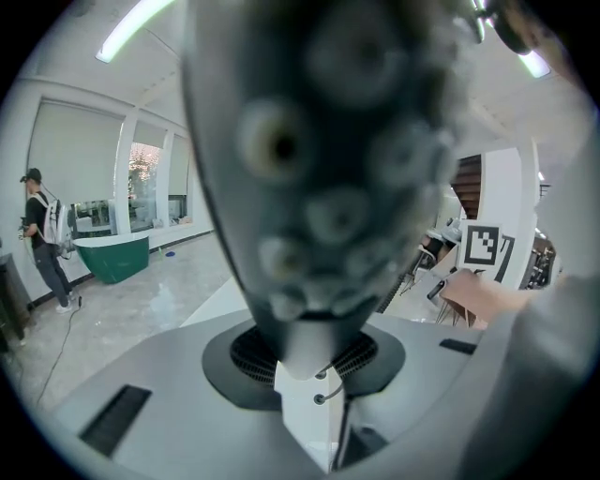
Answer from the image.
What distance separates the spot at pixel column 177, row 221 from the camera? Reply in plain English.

The depth at the spot at pixel column 177, row 221 is 9.5 feet.

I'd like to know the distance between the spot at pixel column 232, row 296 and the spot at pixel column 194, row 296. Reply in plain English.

Measured in 3D, the distance from the spot at pixel column 232, row 296 to the spot at pixel column 194, row 296 is 3.2 feet.

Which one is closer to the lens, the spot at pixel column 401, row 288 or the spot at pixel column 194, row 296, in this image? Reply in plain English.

In this photo, of the spot at pixel column 401, row 288 and the spot at pixel column 194, row 296, the one closer to the camera is the spot at pixel column 194, row 296.

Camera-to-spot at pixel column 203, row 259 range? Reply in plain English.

From the lens, the spot at pixel column 203, row 259 is about 7.9 feet away.

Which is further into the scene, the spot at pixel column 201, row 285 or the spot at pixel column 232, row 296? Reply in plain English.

When the spot at pixel column 201, row 285 and the spot at pixel column 232, row 296 are compared by camera distance, the farther is the spot at pixel column 201, row 285.

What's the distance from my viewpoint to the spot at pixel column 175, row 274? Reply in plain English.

The depth of the spot at pixel column 175, row 274 is 5.8 feet.

